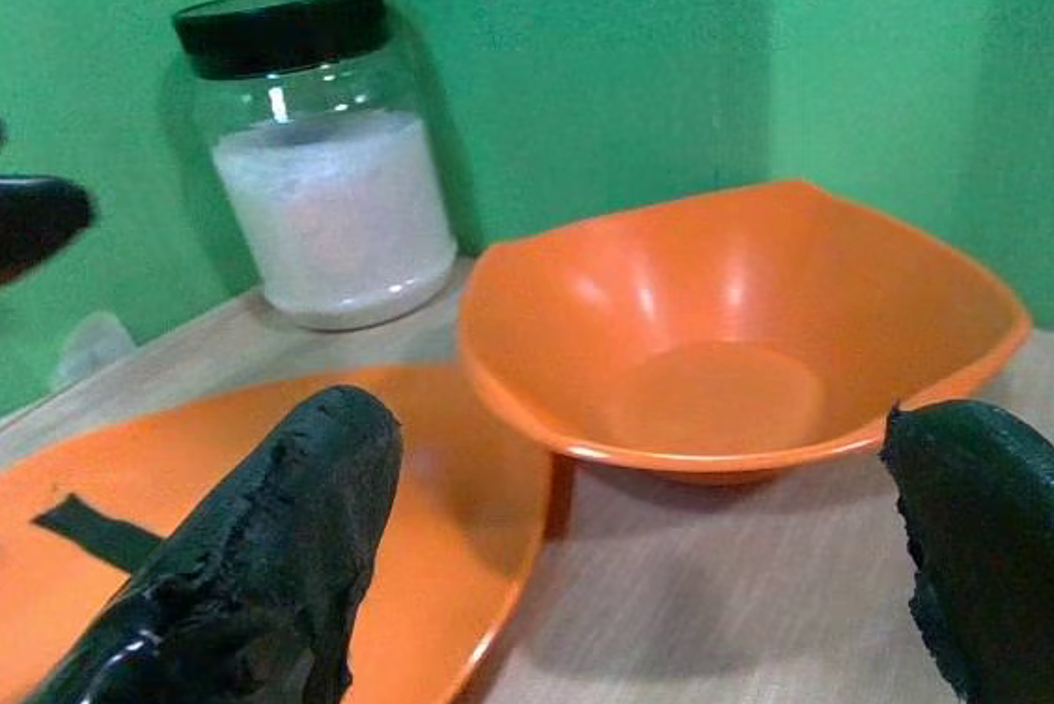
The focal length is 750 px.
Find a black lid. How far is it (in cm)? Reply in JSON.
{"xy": [301, 25], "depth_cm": 33.3}
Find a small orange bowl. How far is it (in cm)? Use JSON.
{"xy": [735, 333], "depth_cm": 33.5}
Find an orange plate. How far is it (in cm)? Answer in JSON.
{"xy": [457, 548], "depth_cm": 25.1}
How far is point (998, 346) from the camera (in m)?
0.221
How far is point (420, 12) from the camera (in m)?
0.402
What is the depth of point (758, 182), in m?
0.350
